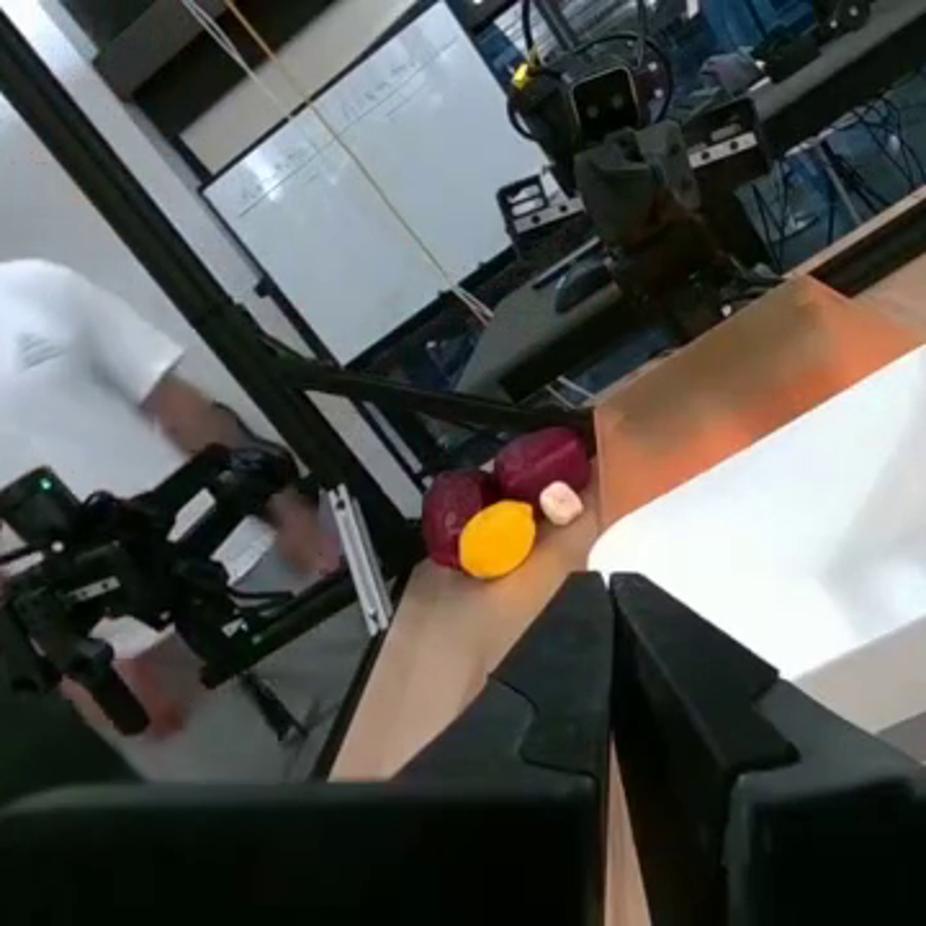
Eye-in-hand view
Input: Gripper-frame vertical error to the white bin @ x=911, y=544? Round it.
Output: 12 cm down
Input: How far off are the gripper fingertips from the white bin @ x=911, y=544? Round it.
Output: roughly 32 cm
